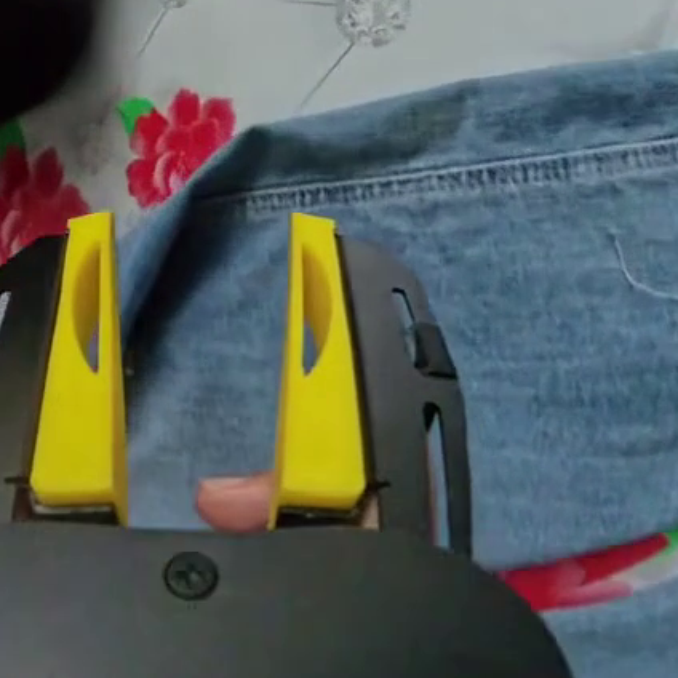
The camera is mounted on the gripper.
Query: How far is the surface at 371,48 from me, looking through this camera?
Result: The surface at 371,48 is at a depth of 217 mm.
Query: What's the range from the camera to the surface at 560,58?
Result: The picture puts the surface at 560,58 at a depth of 191 mm.
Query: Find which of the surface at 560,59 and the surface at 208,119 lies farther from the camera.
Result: Given the surface at 560,59 and the surface at 208,119, the farther one from the lens is the surface at 208,119.
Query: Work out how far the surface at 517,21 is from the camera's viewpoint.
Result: From the viewpoint of this photo, the surface at 517,21 is 192 mm away.
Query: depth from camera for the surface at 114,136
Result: From where the picture was taken, the surface at 114,136 is about 282 mm away.
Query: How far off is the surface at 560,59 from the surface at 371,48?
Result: The straight-line distance between the surface at 371,48 and the surface at 560,59 is 101 mm.
